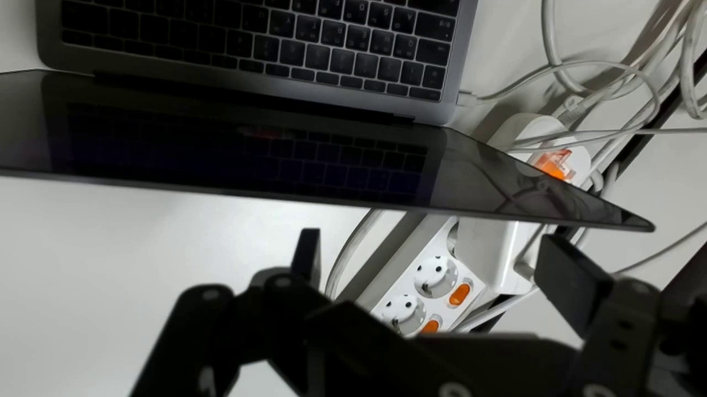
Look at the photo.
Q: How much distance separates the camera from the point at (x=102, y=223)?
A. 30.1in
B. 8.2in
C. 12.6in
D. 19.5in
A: C
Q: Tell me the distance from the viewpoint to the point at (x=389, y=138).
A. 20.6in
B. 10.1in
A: B
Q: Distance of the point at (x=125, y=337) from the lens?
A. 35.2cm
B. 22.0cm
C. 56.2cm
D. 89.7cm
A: A
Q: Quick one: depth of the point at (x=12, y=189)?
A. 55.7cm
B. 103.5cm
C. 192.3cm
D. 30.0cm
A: D
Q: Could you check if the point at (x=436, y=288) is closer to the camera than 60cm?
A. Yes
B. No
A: A
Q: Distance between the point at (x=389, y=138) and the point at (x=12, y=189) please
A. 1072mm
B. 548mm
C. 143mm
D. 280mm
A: D
